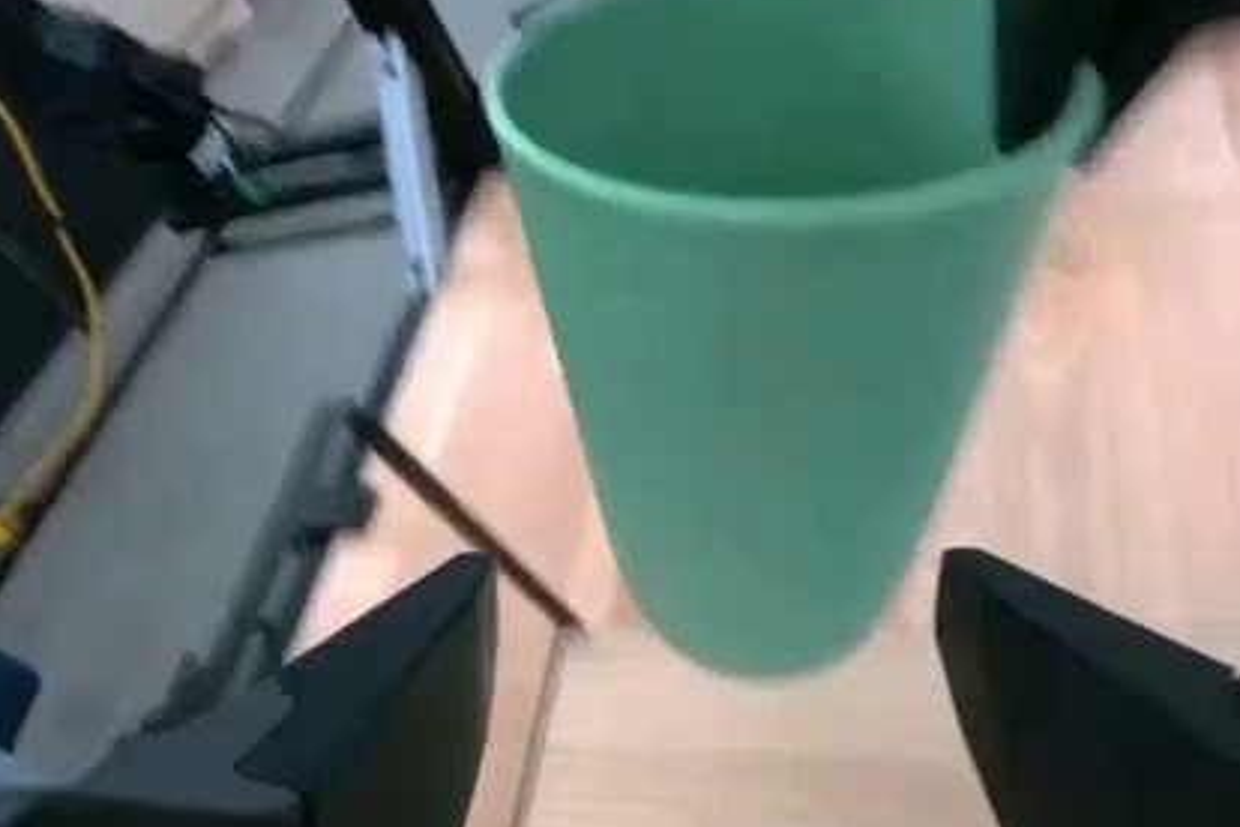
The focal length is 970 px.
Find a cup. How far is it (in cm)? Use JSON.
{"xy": [765, 301], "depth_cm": 11.9}
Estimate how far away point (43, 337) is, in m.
2.35
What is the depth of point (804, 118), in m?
0.17
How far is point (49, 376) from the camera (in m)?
2.35
